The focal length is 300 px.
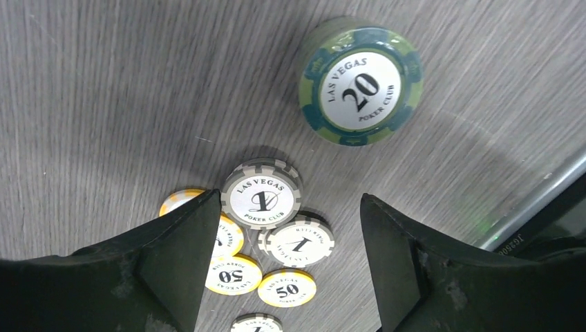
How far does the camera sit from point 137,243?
3.28 inches

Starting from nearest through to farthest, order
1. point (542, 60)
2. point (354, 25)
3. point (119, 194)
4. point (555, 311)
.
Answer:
point (555, 311) < point (354, 25) < point (542, 60) < point (119, 194)

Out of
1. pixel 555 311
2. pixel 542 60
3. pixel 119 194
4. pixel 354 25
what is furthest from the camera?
pixel 119 194

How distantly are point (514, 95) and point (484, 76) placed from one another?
0.019 metres

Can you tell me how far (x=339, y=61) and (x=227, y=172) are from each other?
85 millimetres

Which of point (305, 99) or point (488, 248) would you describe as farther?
point (488, 248)

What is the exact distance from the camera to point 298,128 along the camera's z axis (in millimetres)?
139

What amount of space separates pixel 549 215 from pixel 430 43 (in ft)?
0.440

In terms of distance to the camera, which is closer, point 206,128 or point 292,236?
point 206,128

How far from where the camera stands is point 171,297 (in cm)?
9.4

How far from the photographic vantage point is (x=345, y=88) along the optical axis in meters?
0.095

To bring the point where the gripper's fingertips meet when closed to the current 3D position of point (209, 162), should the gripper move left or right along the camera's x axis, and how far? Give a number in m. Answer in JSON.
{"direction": "left", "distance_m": 0.039}

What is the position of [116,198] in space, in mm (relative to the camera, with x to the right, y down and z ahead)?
(-94, 16, 156)

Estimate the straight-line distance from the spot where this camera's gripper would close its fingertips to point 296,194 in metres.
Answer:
0.006

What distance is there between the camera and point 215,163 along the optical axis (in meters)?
0.147

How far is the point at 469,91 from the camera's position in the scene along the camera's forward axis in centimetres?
13.3

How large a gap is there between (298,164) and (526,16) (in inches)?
4.43

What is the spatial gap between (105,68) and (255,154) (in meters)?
0.072

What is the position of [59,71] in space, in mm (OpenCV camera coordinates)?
(-95, -39, 120)

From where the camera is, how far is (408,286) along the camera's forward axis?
90 mm

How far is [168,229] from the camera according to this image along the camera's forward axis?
0.312 feet

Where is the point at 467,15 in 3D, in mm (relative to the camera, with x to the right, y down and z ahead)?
(68, -59, 116)

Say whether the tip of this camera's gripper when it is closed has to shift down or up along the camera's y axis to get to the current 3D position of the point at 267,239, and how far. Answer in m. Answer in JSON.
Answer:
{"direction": "down", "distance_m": 0.024}

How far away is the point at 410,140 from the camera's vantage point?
5.75 inches

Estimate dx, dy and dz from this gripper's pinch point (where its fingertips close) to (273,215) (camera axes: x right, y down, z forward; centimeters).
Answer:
(-0.8, 0.8, 0.2)

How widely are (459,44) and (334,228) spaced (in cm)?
11.2

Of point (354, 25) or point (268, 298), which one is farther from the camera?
point (268, 298)
